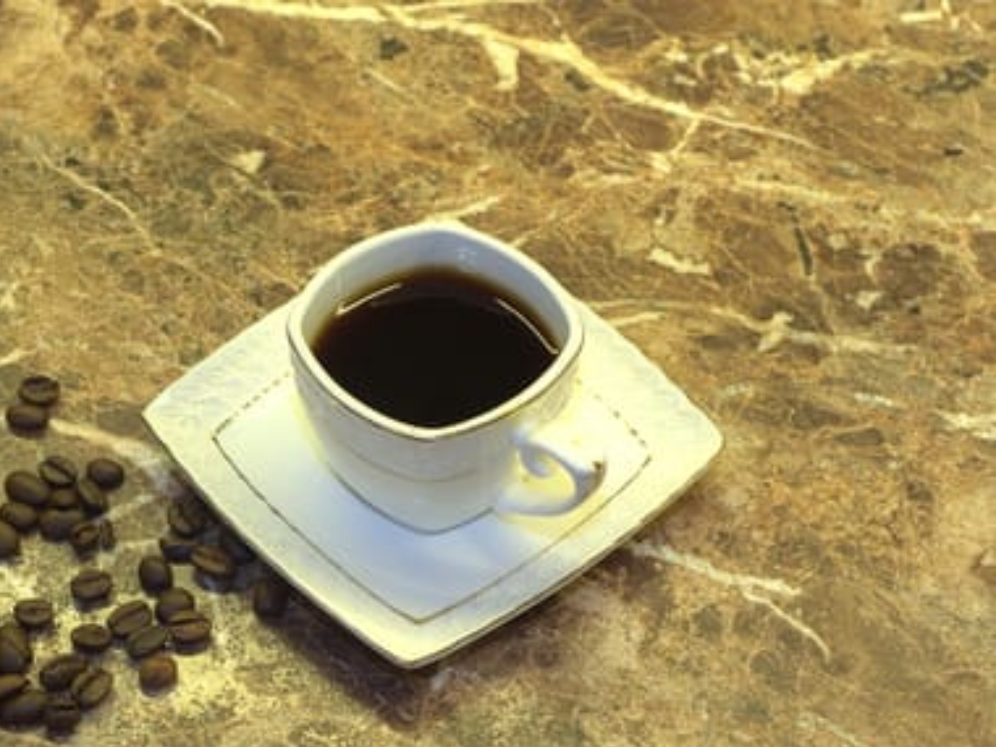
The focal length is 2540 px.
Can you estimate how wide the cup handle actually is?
About 0.021 m, judging by the image.
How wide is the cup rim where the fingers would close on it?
I'd put it at 0.066 m.
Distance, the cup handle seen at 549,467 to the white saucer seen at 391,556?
Straight line: 0.043 m.
